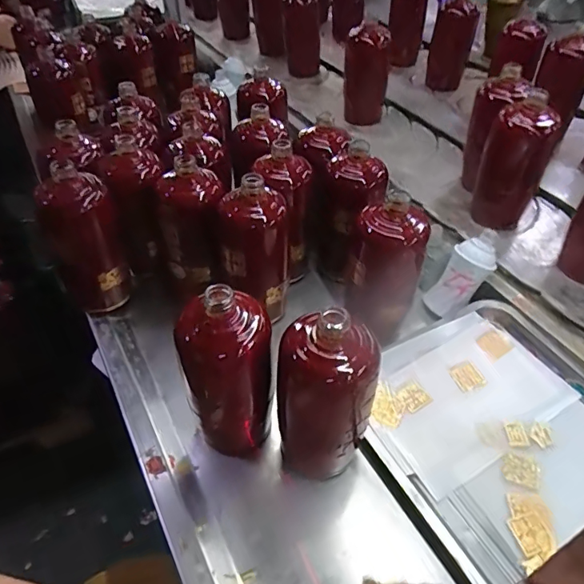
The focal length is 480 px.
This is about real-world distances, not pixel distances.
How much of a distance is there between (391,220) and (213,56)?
0.99 meters

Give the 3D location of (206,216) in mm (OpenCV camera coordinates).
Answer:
(-98, -87, 556)

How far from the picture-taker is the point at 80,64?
35.31 inches

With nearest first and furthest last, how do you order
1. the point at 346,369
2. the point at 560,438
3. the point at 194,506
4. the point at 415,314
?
1. the point at 346,369
2. the point at 194,506
3. the point at 560,438
4. the point at 415,314

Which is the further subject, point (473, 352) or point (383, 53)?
point (383, 53)

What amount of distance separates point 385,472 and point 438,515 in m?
0.06

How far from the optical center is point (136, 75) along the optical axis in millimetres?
934

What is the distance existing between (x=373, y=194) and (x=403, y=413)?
26.0 centimetres

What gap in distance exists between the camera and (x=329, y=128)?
2.144 ft

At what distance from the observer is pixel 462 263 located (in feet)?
1.98

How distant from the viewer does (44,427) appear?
115.5 cm

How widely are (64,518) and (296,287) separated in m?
0.87

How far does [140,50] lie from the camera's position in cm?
94.0

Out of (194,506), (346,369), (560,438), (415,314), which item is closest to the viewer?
(346,369)

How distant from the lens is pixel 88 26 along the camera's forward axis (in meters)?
0.97

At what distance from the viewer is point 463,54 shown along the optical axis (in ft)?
3.48

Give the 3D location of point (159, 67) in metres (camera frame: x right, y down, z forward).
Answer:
(-0.275, -0.466, 1.003)

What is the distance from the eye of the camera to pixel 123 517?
3.845 ft

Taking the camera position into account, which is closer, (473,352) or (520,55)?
(473,352)

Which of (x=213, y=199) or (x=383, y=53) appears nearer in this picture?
(x=213, y=199)

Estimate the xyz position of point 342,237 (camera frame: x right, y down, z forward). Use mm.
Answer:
(62, -67, 592)

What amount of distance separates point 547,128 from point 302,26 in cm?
71.2

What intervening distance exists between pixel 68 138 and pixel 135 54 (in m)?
0.42
